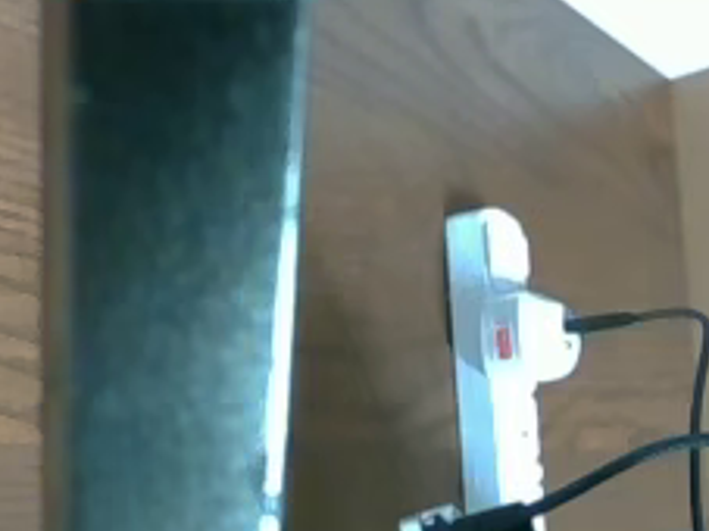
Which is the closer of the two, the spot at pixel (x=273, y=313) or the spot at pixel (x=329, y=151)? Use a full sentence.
Looking at the spot at pixel (x=273, y=313) and the spot at pixel (x=329, y=151), what sits nearer the lens is the spot at pixel (x=273, y=313).

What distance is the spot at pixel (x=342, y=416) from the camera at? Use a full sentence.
In this image, the depth of the spot at pixel (x=342, y=416) is roughly 52.1 centimetres.

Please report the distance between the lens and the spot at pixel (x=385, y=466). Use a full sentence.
In this image, the depth of the spot at pixel (x=385, y=466) is roughly 54.6 centimetres.

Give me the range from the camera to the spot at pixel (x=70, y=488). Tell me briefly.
The spot at pixel (x=70, y=488) sits 5.1 centimetres from the camera.

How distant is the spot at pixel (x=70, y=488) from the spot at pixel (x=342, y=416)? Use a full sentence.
The spot at pixel (x=342, y=416) and the spot at pixel (x=70, y=488) are 47.5 centimetres apart.

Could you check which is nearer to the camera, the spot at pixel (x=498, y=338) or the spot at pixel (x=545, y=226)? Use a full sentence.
Weighing the spot at pixel (x=498, y=338) against the spot at pixel (x=545, y=226) for camera distance, the nearer is the spot at pixel (x=498, y=338).

